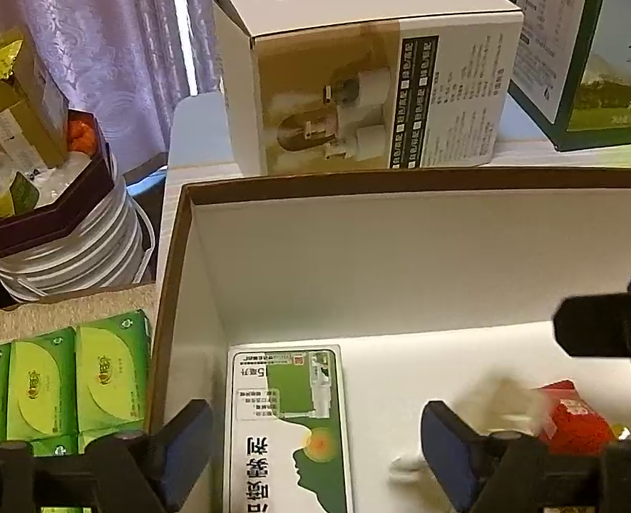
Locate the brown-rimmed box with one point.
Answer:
(190, 286)

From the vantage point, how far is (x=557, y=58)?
0.363 m

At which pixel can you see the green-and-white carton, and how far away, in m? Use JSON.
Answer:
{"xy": [290, 450], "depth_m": 0.209}

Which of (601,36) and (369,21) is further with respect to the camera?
(601,36)

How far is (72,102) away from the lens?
1.221 meters

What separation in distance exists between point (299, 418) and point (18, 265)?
2.269 ft

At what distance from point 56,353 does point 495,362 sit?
0.413 metres

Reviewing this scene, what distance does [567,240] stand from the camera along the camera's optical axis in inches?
9.15

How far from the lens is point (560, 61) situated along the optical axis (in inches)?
14.14

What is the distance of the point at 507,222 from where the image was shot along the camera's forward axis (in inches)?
8.76

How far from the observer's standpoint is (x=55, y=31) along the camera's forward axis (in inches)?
43.07

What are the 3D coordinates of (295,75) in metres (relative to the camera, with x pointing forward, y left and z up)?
(0.278, 0.011, 0.099)

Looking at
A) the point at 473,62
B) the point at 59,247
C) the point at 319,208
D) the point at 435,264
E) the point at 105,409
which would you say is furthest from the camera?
the point at 59,247

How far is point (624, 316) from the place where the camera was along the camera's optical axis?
12.7 cm

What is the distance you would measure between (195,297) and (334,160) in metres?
0.161

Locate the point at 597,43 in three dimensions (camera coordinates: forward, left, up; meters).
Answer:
(0.320, -0.200, 0.155)

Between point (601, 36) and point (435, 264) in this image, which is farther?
point (601, 36)

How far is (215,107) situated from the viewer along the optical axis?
1.417 ft

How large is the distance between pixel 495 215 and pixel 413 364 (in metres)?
0.094
